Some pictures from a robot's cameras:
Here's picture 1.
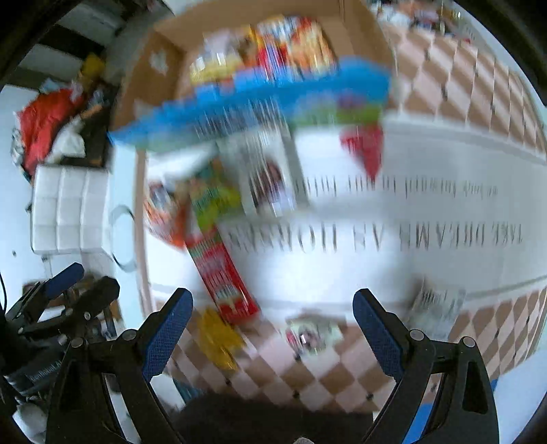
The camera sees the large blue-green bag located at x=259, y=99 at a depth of 19.0 cm.
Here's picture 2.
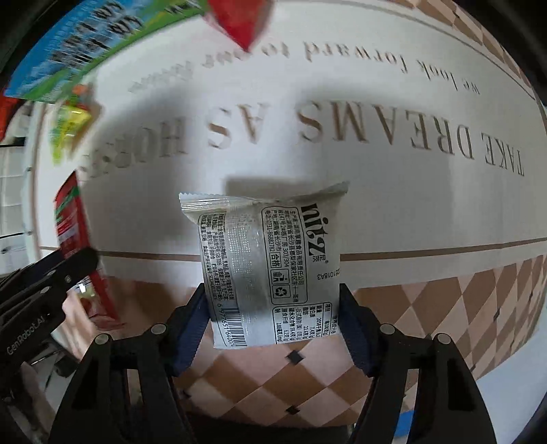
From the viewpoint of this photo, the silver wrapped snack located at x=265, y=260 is 9.7 cm away.
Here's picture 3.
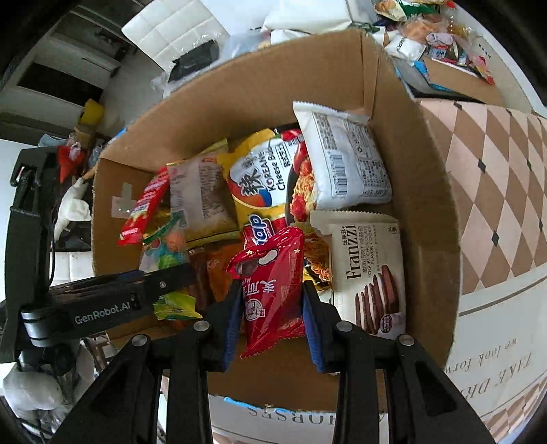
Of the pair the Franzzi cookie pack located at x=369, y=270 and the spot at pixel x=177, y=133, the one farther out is the spot at pixel x=177, y=133.
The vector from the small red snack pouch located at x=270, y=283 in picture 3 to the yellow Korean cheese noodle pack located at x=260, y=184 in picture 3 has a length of 9.5 cm.
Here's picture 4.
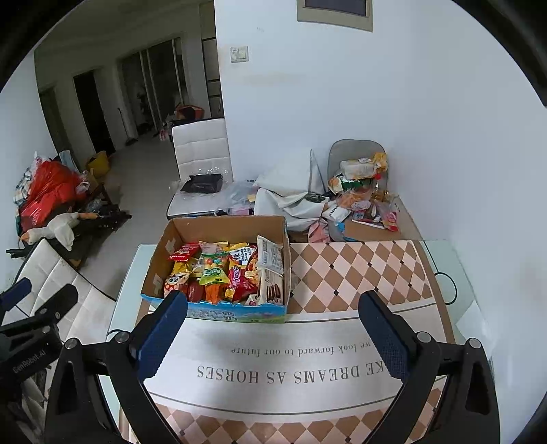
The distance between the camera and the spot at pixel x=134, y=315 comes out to 45.7 cm.
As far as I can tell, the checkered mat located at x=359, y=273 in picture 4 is 53.3 cm from the camera.
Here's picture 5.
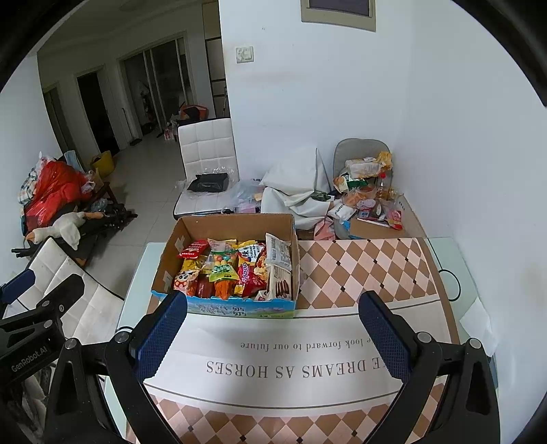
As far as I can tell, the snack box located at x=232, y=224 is 57.7 cm from the camera.
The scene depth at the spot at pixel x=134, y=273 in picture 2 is 16.4 cm.
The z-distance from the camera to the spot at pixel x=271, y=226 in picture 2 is 9.6 cm.
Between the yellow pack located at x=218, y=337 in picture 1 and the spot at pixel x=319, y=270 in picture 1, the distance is 18.6 cm.
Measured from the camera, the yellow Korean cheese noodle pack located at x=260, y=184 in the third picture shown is 17.5 cm away.
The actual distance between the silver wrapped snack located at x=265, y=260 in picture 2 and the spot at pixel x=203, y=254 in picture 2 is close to 3.0 cm.
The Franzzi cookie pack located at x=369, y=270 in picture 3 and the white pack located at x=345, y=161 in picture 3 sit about 7.8 cm from each other.
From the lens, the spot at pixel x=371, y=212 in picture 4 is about 102.9 cm away.
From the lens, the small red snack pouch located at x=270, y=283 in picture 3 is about 10.7 cm away.
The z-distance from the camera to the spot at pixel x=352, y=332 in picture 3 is 6.9 cm.
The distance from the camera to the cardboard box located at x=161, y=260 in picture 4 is 49.0 cm.
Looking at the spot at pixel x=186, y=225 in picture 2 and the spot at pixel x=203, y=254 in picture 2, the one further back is the spot at pixel x=186, y=225 in picture 2.
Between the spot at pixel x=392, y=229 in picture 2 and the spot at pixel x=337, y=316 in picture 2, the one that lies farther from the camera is the spot at pixel x=392, y=229 in picture 2.
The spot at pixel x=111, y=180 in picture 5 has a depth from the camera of 242.3 cm.
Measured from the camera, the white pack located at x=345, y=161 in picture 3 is 14.0 cm away.
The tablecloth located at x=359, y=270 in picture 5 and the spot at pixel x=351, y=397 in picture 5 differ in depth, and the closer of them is the spot at pixel x=351, y=397 in picture 5.
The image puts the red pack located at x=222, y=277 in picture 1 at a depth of 27.8 cm.
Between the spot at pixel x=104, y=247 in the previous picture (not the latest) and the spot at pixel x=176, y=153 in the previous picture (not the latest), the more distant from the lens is the spot at pixel x=104, y=247 in the previous picture (not the latest).
